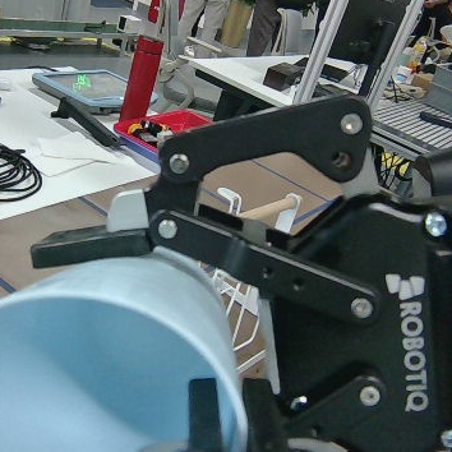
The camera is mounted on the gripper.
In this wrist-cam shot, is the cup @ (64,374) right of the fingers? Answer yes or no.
no
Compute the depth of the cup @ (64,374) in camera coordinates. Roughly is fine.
7 in
